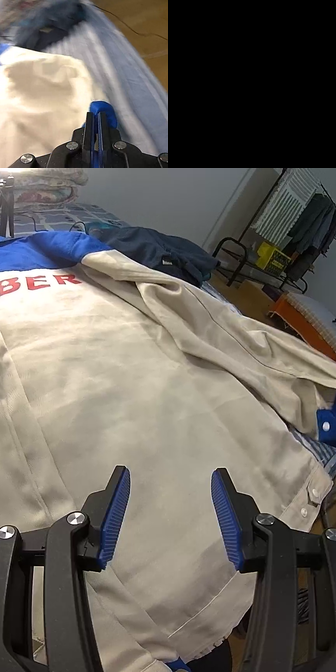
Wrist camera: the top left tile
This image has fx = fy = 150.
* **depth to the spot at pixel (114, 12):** 128.1 cm
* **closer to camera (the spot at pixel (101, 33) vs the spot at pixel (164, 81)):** the spot at pixel (101, 33)
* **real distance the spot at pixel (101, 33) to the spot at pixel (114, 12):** 105.4 cm
